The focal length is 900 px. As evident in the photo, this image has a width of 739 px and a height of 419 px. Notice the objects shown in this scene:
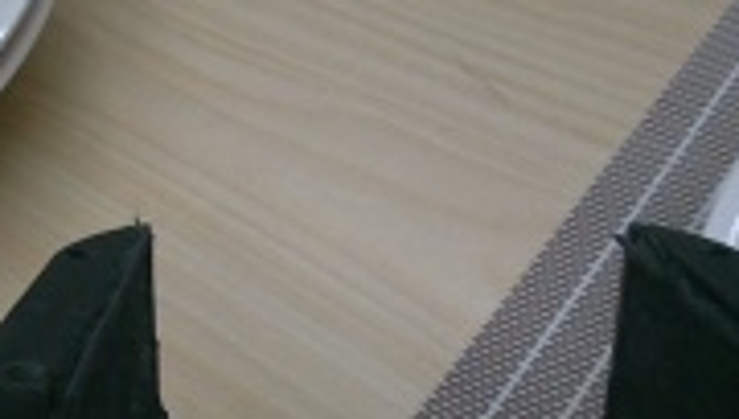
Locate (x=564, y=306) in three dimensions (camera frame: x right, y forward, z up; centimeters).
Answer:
(4.3, 20.3, -2.2)

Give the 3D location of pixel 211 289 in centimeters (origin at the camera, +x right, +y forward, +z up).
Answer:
(-3.8, 21.3, -1.9)

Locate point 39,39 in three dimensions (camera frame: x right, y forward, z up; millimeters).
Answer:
(-104, 276, 54)

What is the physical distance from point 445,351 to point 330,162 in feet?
0.207

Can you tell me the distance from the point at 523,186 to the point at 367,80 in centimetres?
5.7

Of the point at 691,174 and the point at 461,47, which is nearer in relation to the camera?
the point at 691,174

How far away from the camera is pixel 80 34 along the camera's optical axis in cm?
27.5

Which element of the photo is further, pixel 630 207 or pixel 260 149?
pixel 260 149

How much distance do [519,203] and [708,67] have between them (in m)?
0.068

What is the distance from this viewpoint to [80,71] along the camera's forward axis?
26.5 centimetres

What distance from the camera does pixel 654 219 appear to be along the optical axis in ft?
0.704

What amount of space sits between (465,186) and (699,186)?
56mm

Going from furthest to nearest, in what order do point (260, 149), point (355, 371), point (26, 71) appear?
1. point (26, 71)
2. point (260, 149)
3. point (355, 371)

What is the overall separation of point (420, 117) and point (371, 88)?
1.8 centimetres

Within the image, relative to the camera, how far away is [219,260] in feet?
0.714

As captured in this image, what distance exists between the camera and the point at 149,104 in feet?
0.831

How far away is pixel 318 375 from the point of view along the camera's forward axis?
0.197 meters

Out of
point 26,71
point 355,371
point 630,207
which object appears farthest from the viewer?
point 26,71

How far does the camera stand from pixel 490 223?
21.8 centimetres

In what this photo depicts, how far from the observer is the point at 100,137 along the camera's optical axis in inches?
9.73

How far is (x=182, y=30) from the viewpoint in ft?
0.893

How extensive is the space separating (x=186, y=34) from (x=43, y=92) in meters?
0.046

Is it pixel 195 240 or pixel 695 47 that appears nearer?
pixel 195 240
